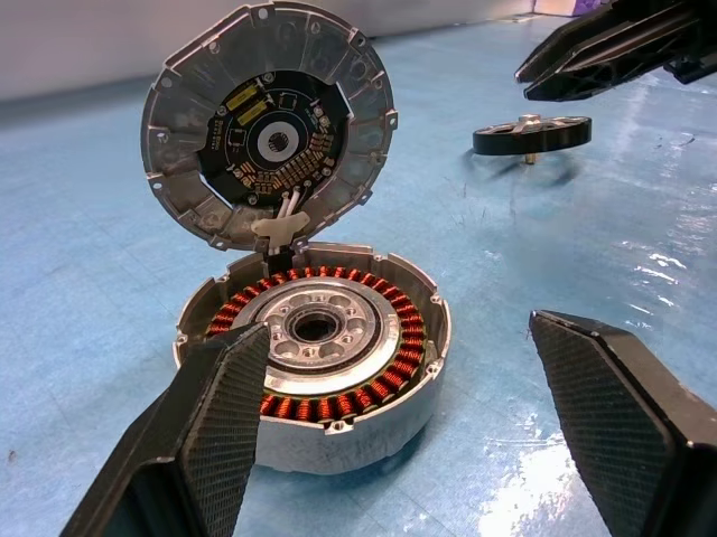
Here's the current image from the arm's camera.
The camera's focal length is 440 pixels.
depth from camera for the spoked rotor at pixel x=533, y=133 11.6 inches
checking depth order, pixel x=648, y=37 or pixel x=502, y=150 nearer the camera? Pixel x=648, y=37
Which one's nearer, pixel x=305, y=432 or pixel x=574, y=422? Pixel x=574, y=422
